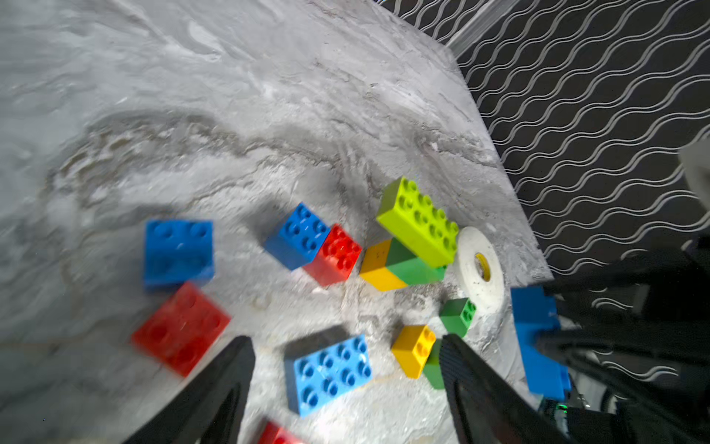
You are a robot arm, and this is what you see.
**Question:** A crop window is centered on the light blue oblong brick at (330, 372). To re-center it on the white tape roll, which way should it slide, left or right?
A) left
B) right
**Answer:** B

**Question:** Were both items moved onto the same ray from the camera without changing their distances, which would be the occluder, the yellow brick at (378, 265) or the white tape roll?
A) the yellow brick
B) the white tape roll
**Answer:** A

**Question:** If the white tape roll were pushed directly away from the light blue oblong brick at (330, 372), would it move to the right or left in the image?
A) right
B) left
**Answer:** A

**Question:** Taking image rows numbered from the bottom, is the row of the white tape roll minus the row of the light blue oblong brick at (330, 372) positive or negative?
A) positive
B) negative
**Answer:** A

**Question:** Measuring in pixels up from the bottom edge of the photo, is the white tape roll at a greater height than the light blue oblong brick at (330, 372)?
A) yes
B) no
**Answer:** A

